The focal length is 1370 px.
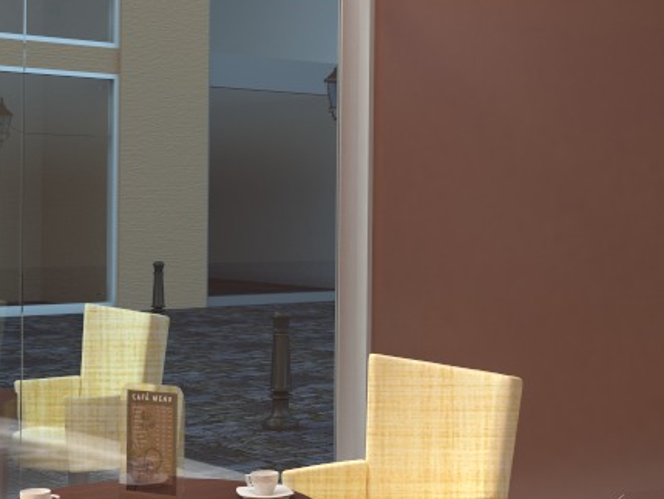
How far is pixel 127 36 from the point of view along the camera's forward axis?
5626 mm

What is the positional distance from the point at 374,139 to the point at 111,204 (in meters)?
1.33

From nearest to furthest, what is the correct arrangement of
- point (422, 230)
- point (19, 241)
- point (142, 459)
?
point (142, 459)
point (19, 241)
point (422, 230)

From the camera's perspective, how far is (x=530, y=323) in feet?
18.1

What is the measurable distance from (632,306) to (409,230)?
1329mm

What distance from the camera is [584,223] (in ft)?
17.3

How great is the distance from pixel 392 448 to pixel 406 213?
6.07ft

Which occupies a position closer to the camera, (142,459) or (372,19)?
(142,459)

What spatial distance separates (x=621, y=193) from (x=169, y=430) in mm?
2161

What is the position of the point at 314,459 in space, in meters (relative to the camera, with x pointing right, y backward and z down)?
(-0.08, -6.28, 0.95)

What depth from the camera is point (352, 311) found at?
6372 millimetres

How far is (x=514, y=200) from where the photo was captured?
558 cm

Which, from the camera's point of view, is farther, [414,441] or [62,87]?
[62,87]

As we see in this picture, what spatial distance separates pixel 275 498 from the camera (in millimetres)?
3846

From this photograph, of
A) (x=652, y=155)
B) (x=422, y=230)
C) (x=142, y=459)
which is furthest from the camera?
(x=422, y=230)

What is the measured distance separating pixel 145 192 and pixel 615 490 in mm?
2234

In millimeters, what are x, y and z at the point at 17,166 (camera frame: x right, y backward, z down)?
(-1210, -5360, -324)

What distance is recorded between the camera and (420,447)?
4445 mm

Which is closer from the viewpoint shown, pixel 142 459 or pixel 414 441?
pixel 142 459

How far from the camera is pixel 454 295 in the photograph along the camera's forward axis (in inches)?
232

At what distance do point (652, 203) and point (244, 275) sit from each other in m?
1.89

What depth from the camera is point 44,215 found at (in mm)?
5434

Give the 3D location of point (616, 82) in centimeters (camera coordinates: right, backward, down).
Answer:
(108, -512, -63)
